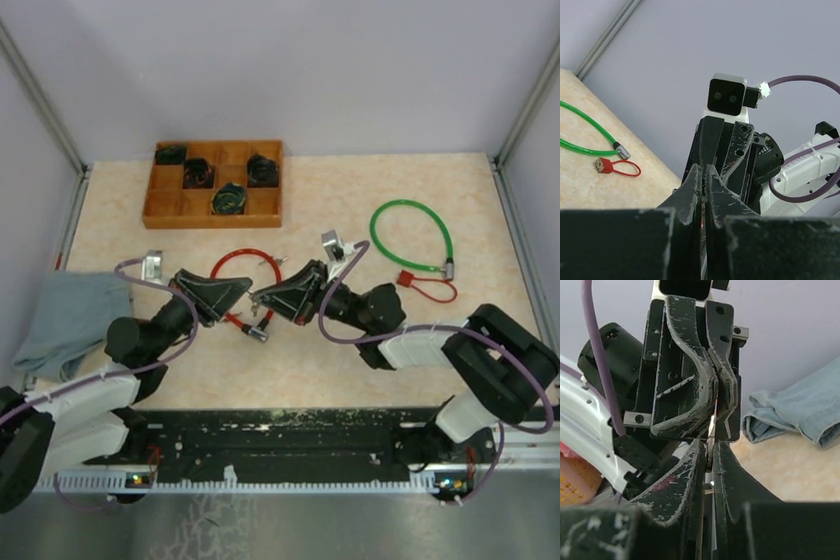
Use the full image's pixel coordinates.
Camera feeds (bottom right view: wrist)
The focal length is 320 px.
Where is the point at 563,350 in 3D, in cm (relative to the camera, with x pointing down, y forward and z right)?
(-15.6, 72.1, -30.3)

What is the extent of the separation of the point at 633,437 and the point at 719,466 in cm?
23.7

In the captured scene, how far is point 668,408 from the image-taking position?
20.3 centimetres

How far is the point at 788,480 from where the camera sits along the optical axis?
487mm

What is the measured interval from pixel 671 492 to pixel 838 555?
6.1 cm

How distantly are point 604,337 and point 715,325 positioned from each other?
128 mm

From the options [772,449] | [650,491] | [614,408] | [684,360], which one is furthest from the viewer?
[772,449]

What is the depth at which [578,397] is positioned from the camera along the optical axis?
38.2 centimetres

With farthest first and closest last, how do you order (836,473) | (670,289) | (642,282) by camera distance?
(642,282)
(836,473)
(670,289)

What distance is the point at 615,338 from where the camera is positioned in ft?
0.980

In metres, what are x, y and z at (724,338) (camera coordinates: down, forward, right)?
(-0.055, 0.211, 0.016)

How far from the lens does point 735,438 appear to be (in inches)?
8.72

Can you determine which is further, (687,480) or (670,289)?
(670,289)

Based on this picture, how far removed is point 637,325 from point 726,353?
544mm

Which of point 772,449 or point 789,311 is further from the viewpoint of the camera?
point 789,311

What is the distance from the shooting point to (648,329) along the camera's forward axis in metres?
0.224

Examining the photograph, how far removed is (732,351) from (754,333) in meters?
0.448

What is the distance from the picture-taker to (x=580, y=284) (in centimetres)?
64.8

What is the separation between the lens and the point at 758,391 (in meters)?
0.680

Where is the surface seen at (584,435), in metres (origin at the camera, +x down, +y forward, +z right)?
(0.021, 0.447, -0.157)

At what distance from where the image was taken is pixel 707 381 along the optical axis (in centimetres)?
14.7

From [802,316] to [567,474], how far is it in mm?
670

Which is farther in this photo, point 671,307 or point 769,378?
point 769,378
